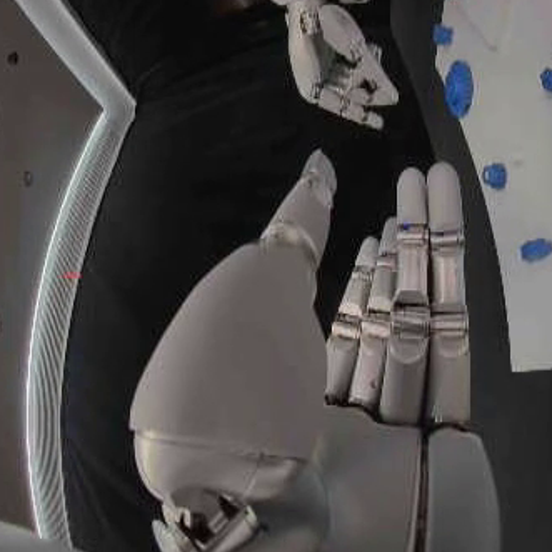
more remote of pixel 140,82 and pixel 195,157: pixel 140,82
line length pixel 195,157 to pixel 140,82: 102.4 cm
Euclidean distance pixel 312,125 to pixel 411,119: 36.0 cm
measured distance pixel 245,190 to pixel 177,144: 54.7 cm
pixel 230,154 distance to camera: 85.2 cm
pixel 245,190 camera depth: 76.8 cm
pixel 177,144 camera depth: 101.3 cm
